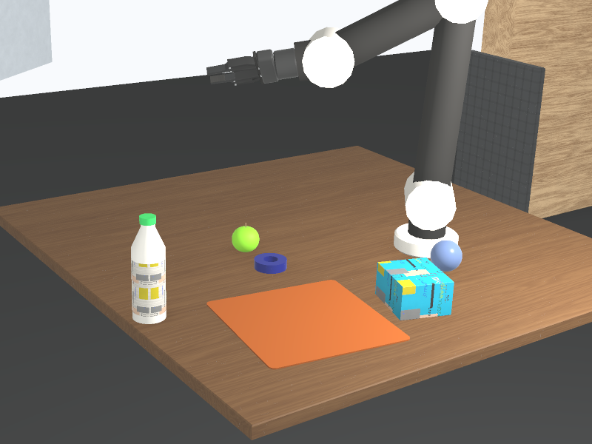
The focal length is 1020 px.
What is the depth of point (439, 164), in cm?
217.8
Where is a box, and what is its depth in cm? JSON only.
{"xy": [414, 288], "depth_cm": 191.4}
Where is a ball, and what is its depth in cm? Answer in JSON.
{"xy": [446, 255], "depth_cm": 212.2}
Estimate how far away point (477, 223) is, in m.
2.45
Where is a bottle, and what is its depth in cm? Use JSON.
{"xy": [148, 273], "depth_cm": 184.6}
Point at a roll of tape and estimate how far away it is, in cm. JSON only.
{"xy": [270, 263], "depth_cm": 212.3}
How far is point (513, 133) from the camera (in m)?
3.92
